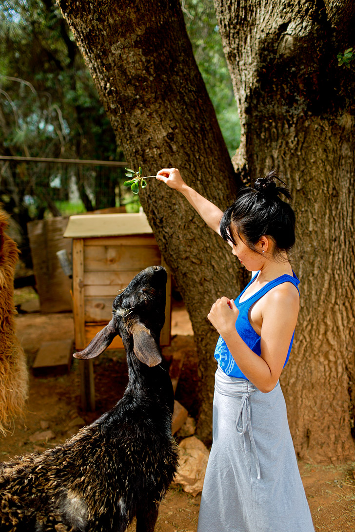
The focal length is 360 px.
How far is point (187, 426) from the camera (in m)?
3.482
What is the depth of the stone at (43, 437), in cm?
382.8
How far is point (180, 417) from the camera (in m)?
3.445
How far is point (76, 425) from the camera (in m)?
3.988
